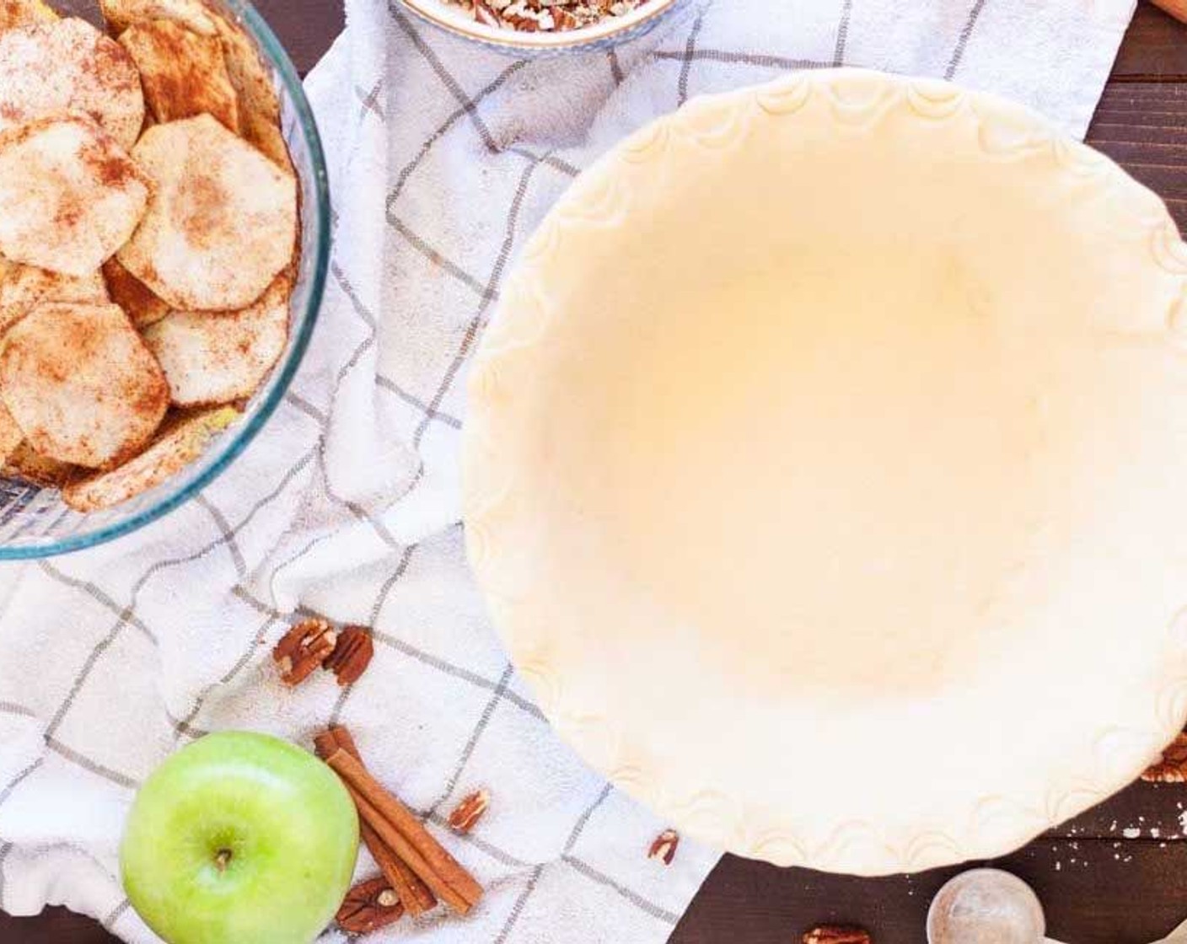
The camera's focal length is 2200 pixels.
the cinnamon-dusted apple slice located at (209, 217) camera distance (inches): 27
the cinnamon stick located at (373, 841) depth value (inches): 30
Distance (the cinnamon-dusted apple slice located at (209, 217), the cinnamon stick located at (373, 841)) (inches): 9
